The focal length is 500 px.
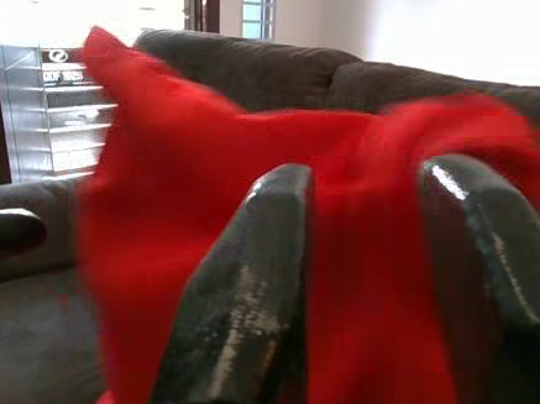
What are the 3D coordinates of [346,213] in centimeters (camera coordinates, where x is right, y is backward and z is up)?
(1.6, -10.2, -0.2)

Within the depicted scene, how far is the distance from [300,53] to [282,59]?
33mm

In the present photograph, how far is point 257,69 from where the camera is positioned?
861 mm

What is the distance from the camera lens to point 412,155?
102mm

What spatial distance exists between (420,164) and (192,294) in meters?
0.050

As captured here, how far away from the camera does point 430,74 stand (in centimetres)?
71.3

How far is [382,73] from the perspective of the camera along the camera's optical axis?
74.7 cm

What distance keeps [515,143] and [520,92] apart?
536mm

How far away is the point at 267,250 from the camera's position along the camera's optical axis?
0.210ft

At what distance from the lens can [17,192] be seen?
1.110 metres

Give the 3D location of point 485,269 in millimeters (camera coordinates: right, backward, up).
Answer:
(27, -62, -9)

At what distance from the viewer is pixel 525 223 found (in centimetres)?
6.5

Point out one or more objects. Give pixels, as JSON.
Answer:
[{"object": "pillow", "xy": [181, 195]}]

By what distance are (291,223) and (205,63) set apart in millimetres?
909

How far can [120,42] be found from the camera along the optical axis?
0.215 meters
